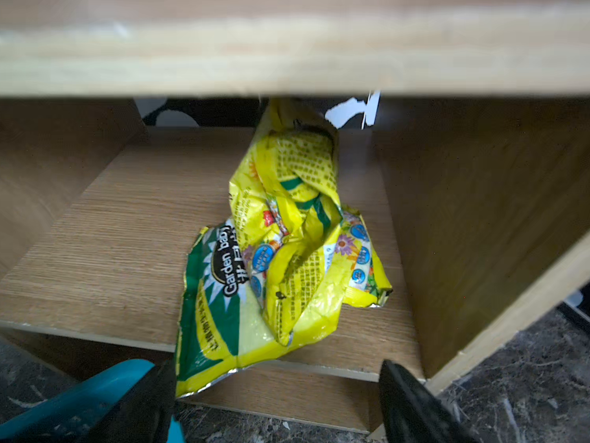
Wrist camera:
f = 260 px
Which has the larger distance to the camera, the point at (478,23) or the point at (452,379)? Tell me briefly. Probably the point at (452,379).
Is it the point at (15,145) or the point at (235,351) that's closer to the camera? Tell me briefly. The point at (235,351) is the nearer one.
Find the distance between the point at (361,358) and the point at (37,311). Report lengths in inches. Tell me briefly. About 8.5 inches.
Distance of the point at (37,311) from the lens? Report lengths in inches. Tell me briefly. The camera is 6.6 inches from the point at (37,311).
In this photo, does the point at (361,358) lie less than 8.7 inches from the point the shot was taken from? yep
How far back from the lens is the point at (443,428)? Report lengths in inches. Tell me briefly. Around 2.6 inches.
